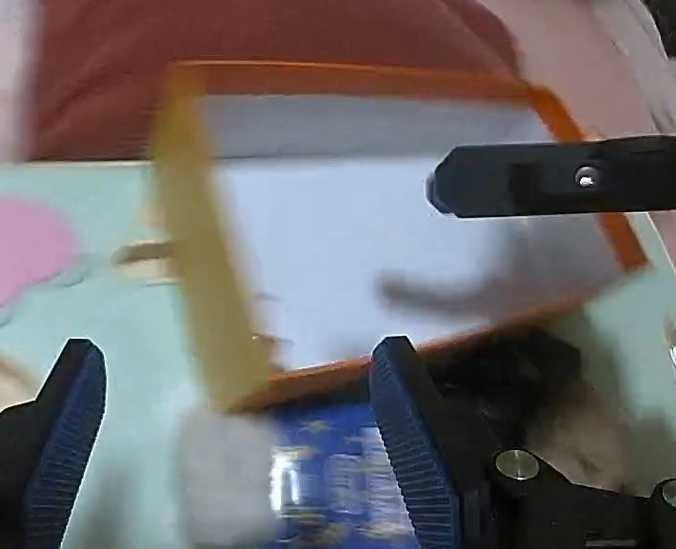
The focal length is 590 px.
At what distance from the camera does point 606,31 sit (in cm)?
98.4

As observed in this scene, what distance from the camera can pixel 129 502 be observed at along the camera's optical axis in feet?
0.629

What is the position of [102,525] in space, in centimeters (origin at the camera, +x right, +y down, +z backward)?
(-7.9, 9.3, -18.4)

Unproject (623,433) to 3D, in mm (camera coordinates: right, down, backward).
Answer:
(129, 73, -235)

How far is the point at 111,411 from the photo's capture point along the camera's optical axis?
0.667ft

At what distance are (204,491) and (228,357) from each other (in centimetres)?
5.3

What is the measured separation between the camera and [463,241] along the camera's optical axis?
0.316 meters

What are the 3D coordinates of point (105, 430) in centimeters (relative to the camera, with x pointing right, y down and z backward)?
(-8.3, 6.0, -19.9)

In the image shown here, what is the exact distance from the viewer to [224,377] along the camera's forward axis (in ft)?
0.689

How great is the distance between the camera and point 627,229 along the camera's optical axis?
1.012 ft

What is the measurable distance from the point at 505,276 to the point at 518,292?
0.012 meters

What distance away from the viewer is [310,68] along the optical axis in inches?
8.99

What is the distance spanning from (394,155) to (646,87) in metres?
0.891

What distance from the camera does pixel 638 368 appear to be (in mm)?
350

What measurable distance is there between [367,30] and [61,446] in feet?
0.903

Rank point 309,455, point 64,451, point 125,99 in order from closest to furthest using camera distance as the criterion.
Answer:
point 64,451 < point 309,455 < point 125,99

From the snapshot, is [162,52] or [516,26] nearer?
[162,52]

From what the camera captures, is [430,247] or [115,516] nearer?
[115,516]

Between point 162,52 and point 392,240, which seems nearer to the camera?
point 162,52

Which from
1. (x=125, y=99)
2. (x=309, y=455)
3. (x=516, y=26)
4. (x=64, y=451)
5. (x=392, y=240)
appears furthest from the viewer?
(x=516, y=26)

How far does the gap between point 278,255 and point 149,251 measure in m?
0.058

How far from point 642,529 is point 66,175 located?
0.244 metres

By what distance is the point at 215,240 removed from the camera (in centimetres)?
20.3
